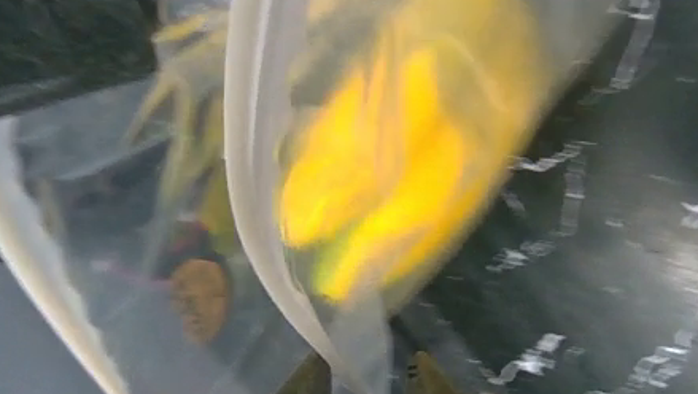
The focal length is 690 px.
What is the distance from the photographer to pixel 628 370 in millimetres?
307

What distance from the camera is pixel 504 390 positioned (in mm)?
344

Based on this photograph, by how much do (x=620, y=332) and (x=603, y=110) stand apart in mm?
101

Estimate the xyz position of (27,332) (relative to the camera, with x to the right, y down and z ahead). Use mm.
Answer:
(-279, 119, 597)

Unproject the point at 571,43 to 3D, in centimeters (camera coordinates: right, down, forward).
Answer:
(9.7, -6.6, 30.4)

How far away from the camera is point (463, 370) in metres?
0.357

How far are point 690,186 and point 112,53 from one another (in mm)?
254

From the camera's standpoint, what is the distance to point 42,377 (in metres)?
0.595

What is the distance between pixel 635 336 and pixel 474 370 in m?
0.086

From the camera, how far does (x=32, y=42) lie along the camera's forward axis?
97 millimetres

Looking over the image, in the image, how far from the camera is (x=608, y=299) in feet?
1.013

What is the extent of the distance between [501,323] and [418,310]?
0.048 meters

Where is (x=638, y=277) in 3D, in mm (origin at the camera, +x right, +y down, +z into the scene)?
(129, 36, 300)

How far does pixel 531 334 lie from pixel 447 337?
4.8 centimetres

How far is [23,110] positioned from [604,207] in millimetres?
259

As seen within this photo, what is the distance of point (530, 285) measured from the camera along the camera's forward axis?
1.081 ft

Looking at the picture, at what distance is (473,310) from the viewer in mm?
349

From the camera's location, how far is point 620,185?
300 mm
